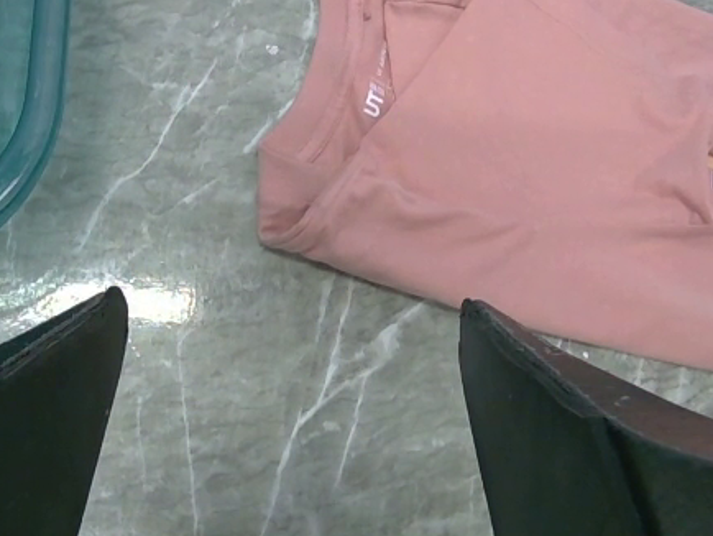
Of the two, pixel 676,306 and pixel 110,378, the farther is pixel 676,306.
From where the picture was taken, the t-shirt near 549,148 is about 39.4 centimetres away.
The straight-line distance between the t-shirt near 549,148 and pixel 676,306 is 12.3 centimetres.
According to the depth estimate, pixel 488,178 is 37.9 centimetres from the camera.
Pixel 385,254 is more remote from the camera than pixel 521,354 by 23.7 centimetres.
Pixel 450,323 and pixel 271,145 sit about 14.2 centimetres from each other.
